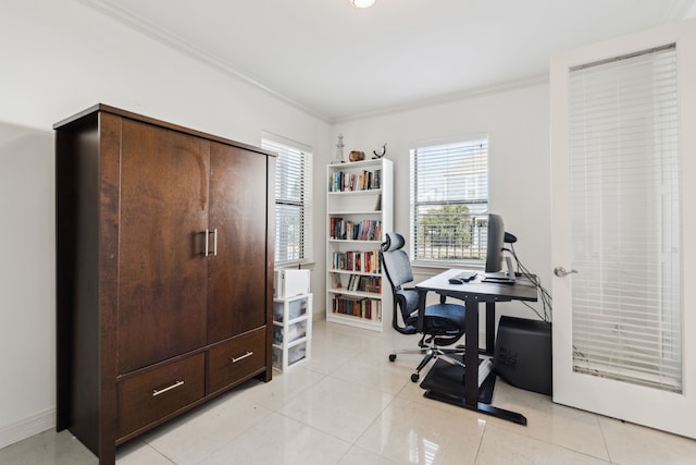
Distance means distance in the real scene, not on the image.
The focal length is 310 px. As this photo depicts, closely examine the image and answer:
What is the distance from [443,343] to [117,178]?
7.96 ft

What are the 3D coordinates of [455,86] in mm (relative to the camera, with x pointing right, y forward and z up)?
(1157, 3375, 1574)

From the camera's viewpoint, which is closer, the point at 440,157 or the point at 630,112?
the point at 630,112

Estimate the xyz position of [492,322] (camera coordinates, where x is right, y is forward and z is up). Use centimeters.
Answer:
(134, 290, -84)

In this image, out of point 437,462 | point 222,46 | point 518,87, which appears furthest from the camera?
point 518,87

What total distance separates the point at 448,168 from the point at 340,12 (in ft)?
6.92

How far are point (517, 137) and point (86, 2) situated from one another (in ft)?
12.3

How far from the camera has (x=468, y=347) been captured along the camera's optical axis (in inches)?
84.4

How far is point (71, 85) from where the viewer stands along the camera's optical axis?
79.4 inches

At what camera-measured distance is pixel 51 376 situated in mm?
1920

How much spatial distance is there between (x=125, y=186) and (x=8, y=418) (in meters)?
1.49

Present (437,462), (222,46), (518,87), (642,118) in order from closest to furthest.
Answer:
(437,462) < (642,118) < (222,46) < (518,87)

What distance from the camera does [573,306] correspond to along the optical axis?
208cm

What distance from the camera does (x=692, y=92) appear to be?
1.76 m

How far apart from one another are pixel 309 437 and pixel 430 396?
2.96 feet

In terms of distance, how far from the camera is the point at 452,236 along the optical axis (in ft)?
12.0

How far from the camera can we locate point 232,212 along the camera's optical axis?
2.17 m

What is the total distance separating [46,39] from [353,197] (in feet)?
9.93

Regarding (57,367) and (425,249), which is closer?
(57,367)

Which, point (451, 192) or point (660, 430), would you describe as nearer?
point (660, 430)

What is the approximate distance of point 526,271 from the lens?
320 centimetres

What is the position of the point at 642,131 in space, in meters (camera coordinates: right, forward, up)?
(1.80, 1.91, 0.62)

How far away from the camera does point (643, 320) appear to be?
192 cm
